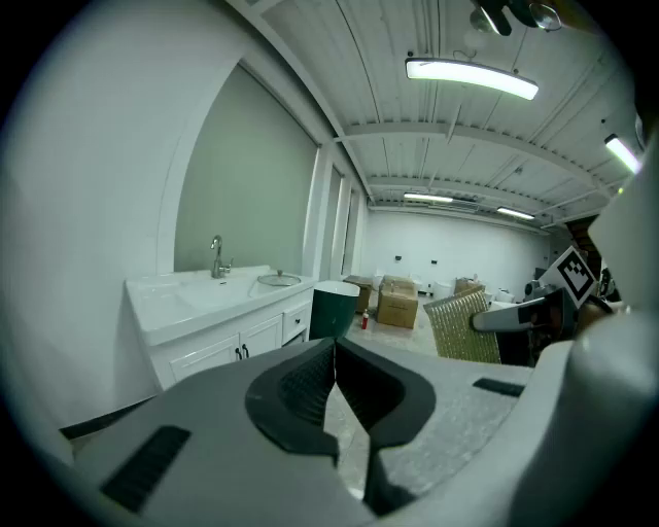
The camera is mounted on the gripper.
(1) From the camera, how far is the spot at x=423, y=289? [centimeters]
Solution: ~458.9 centimeters
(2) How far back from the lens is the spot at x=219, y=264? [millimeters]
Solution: ~857 millimeters
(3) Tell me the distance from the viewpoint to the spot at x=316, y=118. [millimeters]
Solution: ~1562 millimeters
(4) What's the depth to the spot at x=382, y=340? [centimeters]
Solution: ~190.0 centimeters
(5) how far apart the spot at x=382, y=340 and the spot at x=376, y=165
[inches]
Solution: ~132.6 inches
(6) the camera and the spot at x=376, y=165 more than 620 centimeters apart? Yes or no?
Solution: no
